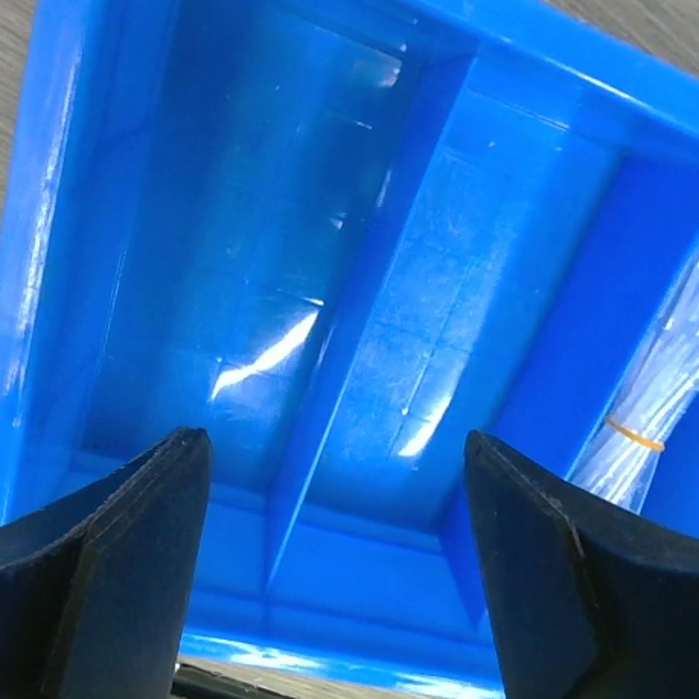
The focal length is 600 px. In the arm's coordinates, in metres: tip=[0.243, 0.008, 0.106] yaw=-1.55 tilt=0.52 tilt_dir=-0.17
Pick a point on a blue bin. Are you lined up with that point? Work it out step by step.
Blue bin: at (338, 235)
Where the gripper would land: (312, 332)
Error right in the image ≈ 0.010 m
Error up in the image ≈ 0.037 m
Image right, in the arm's axes = (cos(yaw), sin(yaw)) = (cos(-1.55), sin(-1.55)) = (0.021, -1.000)
Image up, in the arm's axes = (-sin(yaw), cos(yaw)) = (1.000, 0.021)
Move = error right × image right + error up × image up = 0.010 × (0.021, -1.000) + 0.037 × (1.000, 0.021) = (0.037, -0.009) m
New position = tip + move = (0.243, 0.008) + (0.037, -0.009) = (0.280, -0.001) m
Length of the move = √(0.037² + (-0.009)²) = 0.038 m
Lined up (within 0.02 m)? 0.038 ≥ 0.02, so no
